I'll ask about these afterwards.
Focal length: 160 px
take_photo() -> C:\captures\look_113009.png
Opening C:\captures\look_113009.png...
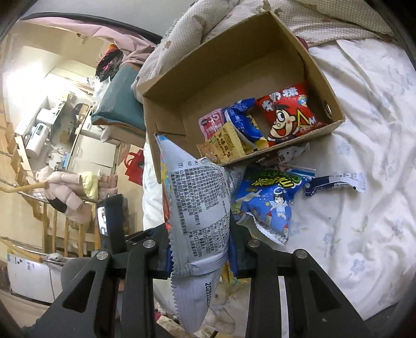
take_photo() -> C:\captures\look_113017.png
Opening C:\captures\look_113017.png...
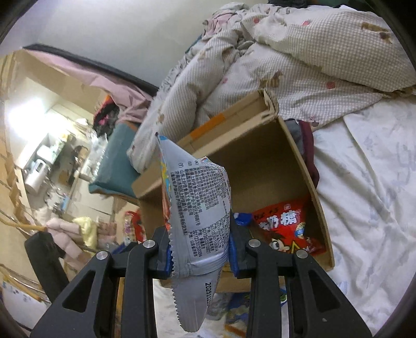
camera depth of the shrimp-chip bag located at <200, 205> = 84 millimeters.
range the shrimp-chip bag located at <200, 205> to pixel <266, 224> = 169 millimeters.
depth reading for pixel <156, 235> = 89 millimeters.
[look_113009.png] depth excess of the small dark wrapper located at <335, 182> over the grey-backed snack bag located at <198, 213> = 62 millimeters.
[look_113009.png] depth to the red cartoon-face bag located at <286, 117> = 176 millimeters.
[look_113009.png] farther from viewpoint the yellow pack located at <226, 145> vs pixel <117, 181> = Pixel <117, 181>.
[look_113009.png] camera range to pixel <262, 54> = 216 millimeters.
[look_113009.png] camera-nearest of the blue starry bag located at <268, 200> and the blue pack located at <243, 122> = The blue starry bag.
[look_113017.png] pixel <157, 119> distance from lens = 456 millimeters.
